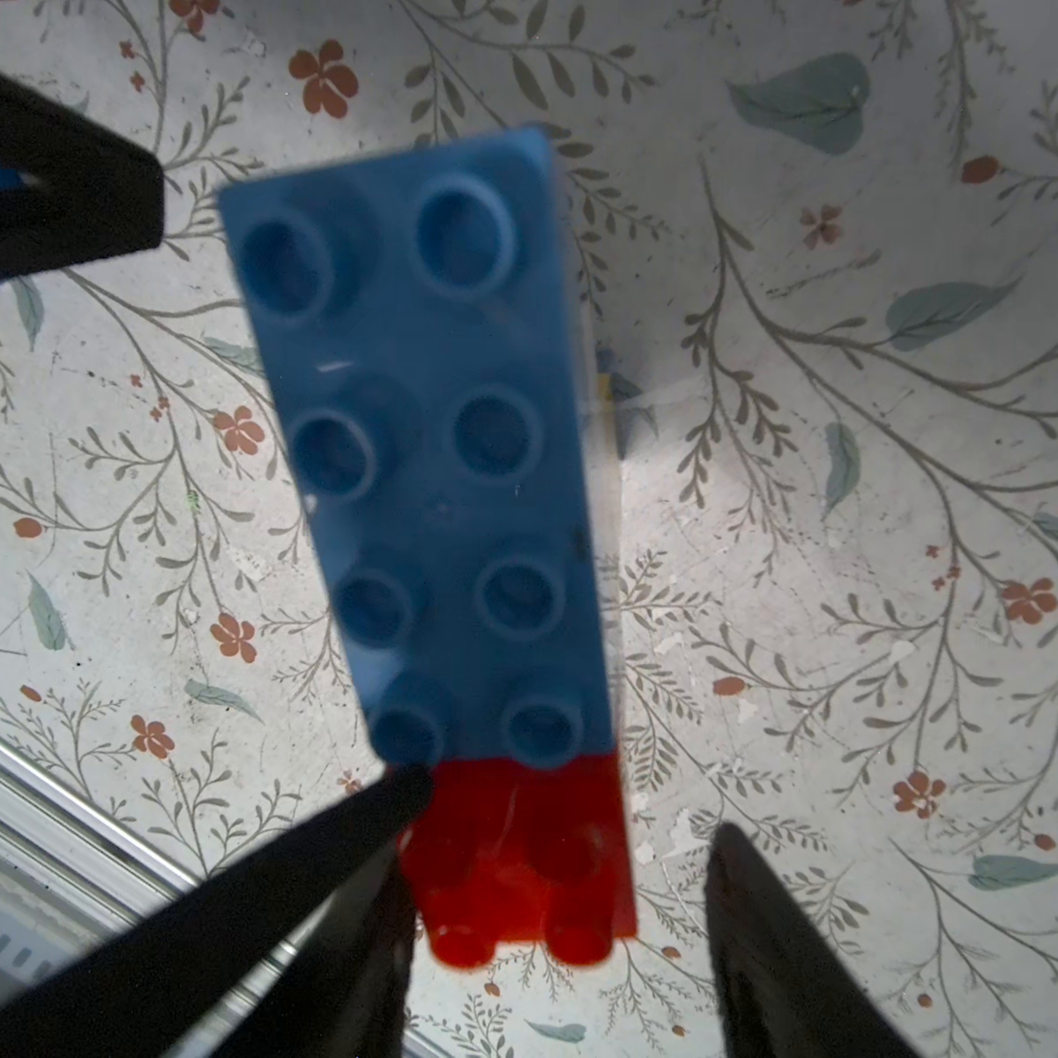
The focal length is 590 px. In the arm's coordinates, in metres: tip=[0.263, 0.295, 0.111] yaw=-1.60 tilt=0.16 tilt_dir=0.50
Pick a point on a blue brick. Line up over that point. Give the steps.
Blue brick: at (444, 439)
Spot straight below the gripper: (571, 856)
Error right in the picture ~ -0.012 m
Error up in the picture ~ 0.067 m
Picture right, in the arm's axes = (cos(yaw), sin(yaw)) = (cos(-1.60), sin(-1.60)) = (-0.029, -1.000)
Picture up, in the arm's axes = (-sin(yaw), cos(yaw)) = (1.000, -0.029)
Move = error right * picture right + error up * picture up = -0.012 * (-0.029, -1.000) + 0.067 * (1.000, -0.029) = (0.067, 0.010) m
New position = tip + move = (0.263, 0.295) + (0.067, 0.010) = (0.330, 0.305) m
Length of the move = sqrt(0.067**2 + 0.010**2) = 0.068 m
Lined up before the move (within 0.02 m)? 0.068 >= 0.02, so no
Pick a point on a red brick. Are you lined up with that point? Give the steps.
Red brick: at (526, 861)
Spot straight below the gripper: (571, 856)
Error right in the picture ~ -0.005 m
Error up in the picture ~ 0.013 m
Picture right, in the arm's axes = (cos(yaw), sin(yaw)) = (cos(-1.60), sin(-1.60)) = (-0.029, -1.000)
Picture up, in the arm's axes = (-sin(yaw), cos(yaw)) = (1.000, -0.029)
Move = error right * picture right + error up * picture up = -0.005 * (-0.029, -1.000) + 0.013 * (1.000, -0.029) = (0.013, 0.005) m
New position = tip + move = (0.263, 0.295) + (0.013, 0.005) = (0.276, 0.300) m
Length of the move = sqrt(0.013**2 + 0.005**2) = 0.014 m
Lined up (within 0.02 m)? 0.014 < 0.02, so yes
